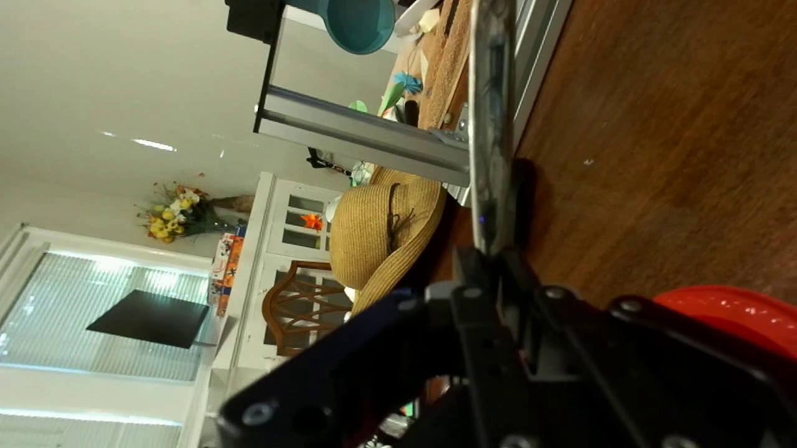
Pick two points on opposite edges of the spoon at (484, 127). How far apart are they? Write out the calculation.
True span ≈ 1.3 cm
Edges: (468, 127), (511, 127)
Span in the image = 511 - 468 = 43 px
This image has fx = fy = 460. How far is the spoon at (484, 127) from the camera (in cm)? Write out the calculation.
Depth = focal length * true span / span in the image = 460 * 1.3 / 43 = 13.9 cm
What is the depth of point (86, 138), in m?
2.116
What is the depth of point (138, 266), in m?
2.211
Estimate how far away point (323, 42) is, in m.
1.844
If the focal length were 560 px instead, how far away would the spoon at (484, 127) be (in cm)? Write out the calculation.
Depth = focal length * true span / span in the image = 560 * 1.3 / 43 = 16.9 cm
